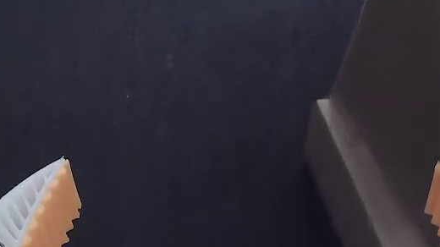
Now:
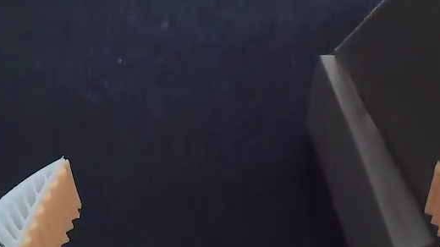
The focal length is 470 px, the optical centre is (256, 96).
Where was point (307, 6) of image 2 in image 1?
[306, 43]
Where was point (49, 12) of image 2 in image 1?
[56, 48]
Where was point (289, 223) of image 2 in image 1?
out of view
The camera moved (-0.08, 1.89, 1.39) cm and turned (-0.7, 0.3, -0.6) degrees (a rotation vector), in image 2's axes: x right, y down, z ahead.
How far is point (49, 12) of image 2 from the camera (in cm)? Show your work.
Same point in image 1: (56, 48)
Lens distortion: too large to triangulate
Depth by eye ≈ 29.2 cm
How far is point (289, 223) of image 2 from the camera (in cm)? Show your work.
Same point in image 1: out of view, so can't triangulate
Depth by eye ≈ 23.8 cm
